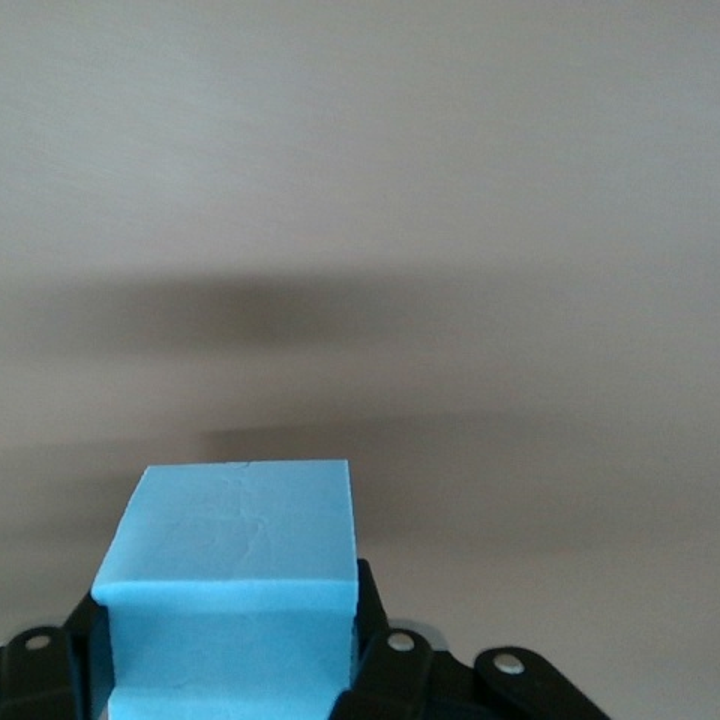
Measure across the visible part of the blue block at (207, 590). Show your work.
Actual size ≈ 6.1 cm
Endpoints: (92, 590), (356, 590)
Apparent size = 356 - 92 = 264 px
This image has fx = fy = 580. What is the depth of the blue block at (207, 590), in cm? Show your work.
Depth = focal length * actual size / apparent size = 580 * 6.1 / 264 = 13.4 cm
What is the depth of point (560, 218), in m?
0.234
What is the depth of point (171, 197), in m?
0.216
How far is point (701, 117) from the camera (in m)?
0.229
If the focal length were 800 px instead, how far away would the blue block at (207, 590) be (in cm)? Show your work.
Depth = focal length * actual size / apparent size = 800 * 6.1 / 264 = 18.5 cm
